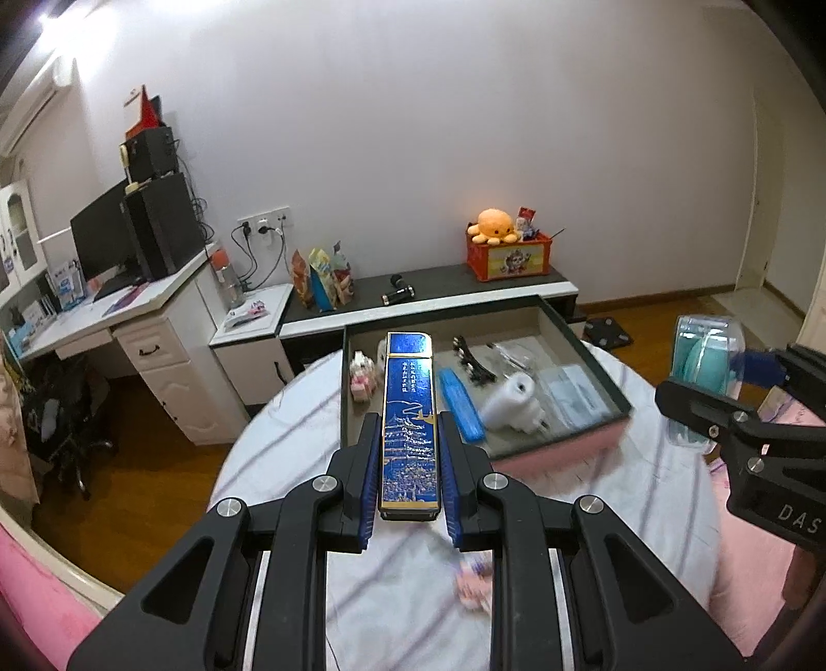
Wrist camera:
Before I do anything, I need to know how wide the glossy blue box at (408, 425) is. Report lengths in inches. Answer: approximately 0.7 inches
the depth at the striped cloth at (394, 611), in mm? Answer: approximately 183 millimeters
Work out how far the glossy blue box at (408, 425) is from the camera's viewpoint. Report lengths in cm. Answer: approximately 10.9 centimeters
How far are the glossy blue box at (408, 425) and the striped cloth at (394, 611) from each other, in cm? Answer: approximately 19.9 centimeters
